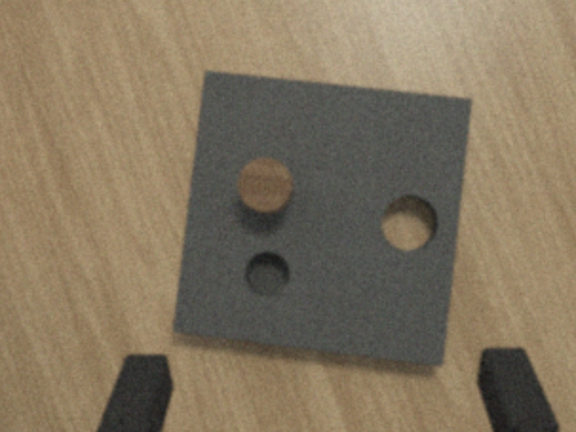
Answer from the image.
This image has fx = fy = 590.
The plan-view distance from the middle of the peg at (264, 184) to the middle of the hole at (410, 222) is 5.8 cm.
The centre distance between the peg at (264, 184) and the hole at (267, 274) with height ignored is 3.4 cm.
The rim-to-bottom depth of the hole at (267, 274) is 1.1 cm.
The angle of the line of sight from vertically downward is 5 degrees.
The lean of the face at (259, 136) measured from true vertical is 90 degrees.
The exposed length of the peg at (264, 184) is 1.5 cm.
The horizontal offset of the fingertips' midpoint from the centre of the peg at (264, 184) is 5.6 cm.
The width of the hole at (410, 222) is 2.2 cm.
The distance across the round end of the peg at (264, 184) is 2.0 cm.
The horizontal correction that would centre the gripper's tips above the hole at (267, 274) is 2.9 cm.
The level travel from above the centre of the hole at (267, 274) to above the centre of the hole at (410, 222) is 6.0 cm.
